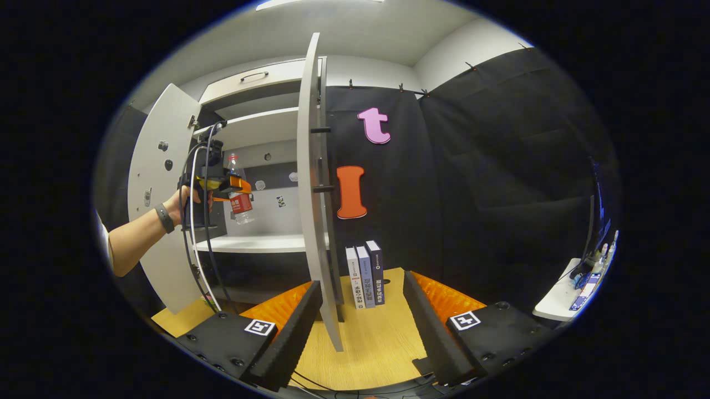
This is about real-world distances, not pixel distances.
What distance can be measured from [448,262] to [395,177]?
0.701 metres

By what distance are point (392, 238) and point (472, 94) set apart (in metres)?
1.132

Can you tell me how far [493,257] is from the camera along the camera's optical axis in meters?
0.711

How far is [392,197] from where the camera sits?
3.293 ft

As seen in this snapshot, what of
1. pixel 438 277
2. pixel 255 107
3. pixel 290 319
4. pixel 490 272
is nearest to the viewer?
pixel 290 319

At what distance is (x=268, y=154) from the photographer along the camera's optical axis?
743 mm

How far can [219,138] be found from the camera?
1.693ft

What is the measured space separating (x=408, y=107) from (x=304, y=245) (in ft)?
3.886

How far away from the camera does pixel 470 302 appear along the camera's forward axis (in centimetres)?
7.7

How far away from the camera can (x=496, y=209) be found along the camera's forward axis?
0.716 metres

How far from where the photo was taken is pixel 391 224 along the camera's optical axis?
39.48 inches

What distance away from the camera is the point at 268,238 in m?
0.609

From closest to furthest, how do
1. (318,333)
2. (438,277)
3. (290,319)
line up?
(290,319)
(318,333)
(438,277)

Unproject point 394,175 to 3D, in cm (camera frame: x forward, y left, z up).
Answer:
(100.7, -22.3, 18.3)

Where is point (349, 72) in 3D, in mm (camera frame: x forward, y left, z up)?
(1312, 66, 1486)

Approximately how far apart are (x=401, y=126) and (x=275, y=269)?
117.4cm

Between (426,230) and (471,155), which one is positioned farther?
(426,230)

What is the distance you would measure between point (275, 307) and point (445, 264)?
1158 mm

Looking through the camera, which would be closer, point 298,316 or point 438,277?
point 298,316

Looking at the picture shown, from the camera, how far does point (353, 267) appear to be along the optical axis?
598 millimetres

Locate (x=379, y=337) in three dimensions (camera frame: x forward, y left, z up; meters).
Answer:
(0.413, -0.075, -0.490)

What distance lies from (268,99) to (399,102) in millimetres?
882

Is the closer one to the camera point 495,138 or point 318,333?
point 318,333
